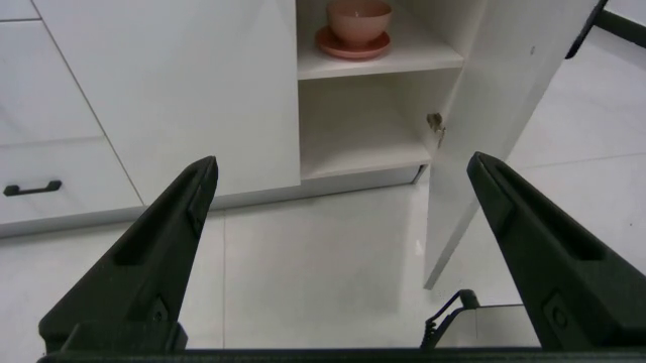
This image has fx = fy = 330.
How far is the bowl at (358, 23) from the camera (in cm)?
70.4
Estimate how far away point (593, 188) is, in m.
1.09
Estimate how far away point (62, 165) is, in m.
0.67
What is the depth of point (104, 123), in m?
0.63
